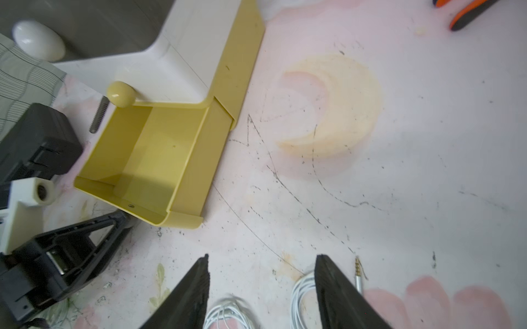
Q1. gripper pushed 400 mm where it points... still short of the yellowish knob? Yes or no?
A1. no

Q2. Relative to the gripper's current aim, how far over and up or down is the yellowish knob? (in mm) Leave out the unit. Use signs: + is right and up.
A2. -165, 58

